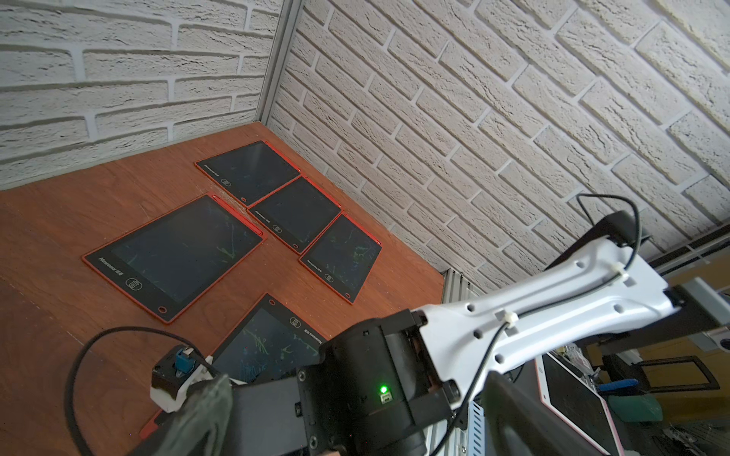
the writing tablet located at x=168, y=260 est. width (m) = 0.145
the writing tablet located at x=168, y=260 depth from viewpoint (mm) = 398
